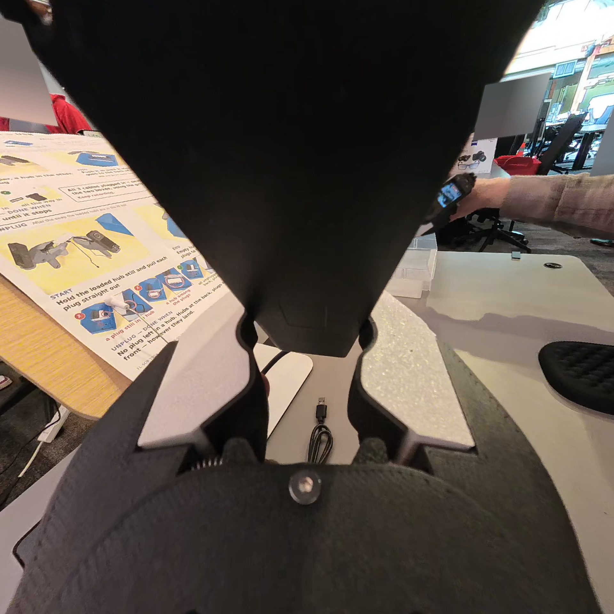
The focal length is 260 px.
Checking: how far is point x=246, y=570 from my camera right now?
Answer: 4.0 cm, roughly.
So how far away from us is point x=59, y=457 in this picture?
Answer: I'd say 118.6 cm.
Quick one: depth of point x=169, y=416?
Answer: It's 6.5 cm away.
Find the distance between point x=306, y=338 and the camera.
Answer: About 11.9 cm.
